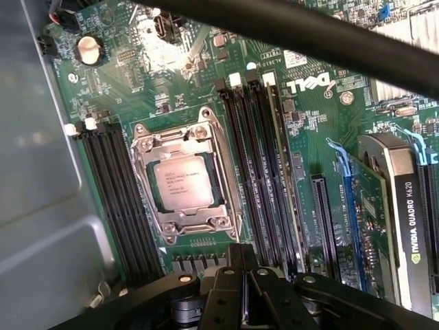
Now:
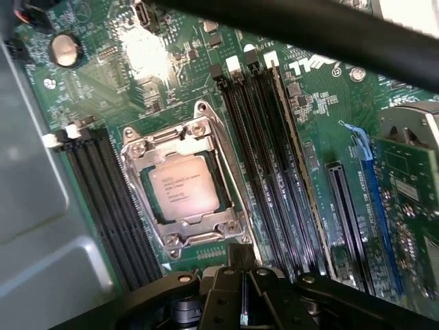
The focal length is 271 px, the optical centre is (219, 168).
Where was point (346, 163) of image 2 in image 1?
[329, 176]
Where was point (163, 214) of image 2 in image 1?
[163, 204]
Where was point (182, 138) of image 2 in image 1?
[185, 139]
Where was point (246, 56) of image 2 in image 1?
[247, 74]
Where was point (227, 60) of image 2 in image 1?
[230, 75]
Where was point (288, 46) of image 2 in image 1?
[287, 65]
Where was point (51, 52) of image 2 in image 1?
[76, 50]
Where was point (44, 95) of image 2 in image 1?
[68, 88]
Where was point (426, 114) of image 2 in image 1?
[384, 148]
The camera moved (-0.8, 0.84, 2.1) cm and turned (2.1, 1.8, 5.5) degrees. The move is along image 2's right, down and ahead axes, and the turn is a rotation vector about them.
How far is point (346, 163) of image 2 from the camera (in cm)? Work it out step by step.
Same point in image 1: (329, 176)
Lens distortion: small
Without the rotation = (329, 176) rotated by (-2.1, -1.8, -5.5) degrees = (320, 176)
Parallax in x = 320 - 346 = -26 px
Pixels from centre = 320 - 219 = 101 px
Depth = (focal length × move right - pixels from centre × move ahead) / parallax = (271 × (-0.8) - 101 × 2.1) / (-26) = (-216.8 - 212.1) / (-26) = -428.9 / (-26) = 16.5 cm
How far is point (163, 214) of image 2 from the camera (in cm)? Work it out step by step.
Same point in image 1: (163, 204)
Lens distortion: small
Without the rotation = (163, 204) rotated by (-2.1, -1.8, -5.5) degrees = (158, 220)
Parallax in y = 220 - 214 = 6 px, too small to triangulate
Depth ≈ 19.0 cm
